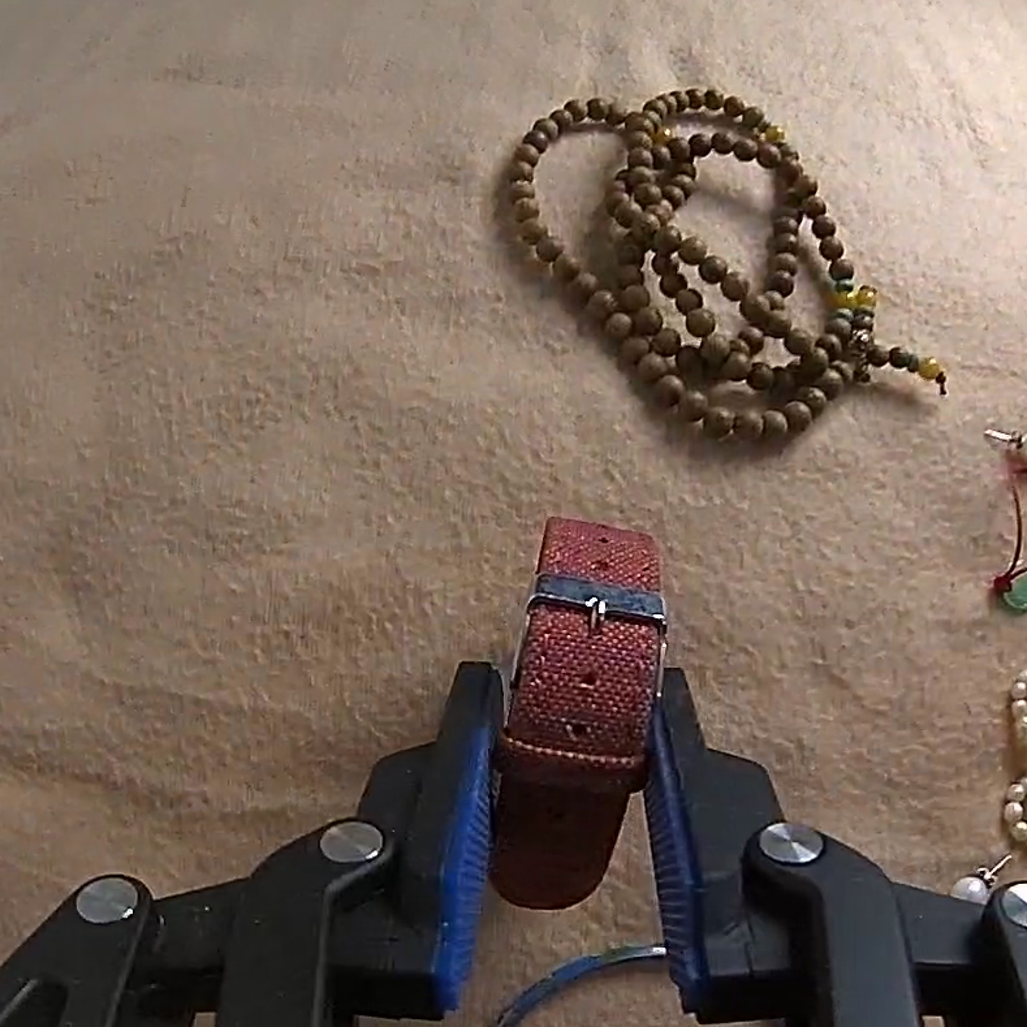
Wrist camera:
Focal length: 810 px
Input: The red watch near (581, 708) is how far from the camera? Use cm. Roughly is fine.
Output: 10 cm
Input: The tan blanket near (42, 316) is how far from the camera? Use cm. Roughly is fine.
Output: 17 cm
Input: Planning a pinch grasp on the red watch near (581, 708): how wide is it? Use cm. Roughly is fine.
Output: 2 cm
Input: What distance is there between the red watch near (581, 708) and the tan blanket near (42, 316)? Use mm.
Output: 163 mm
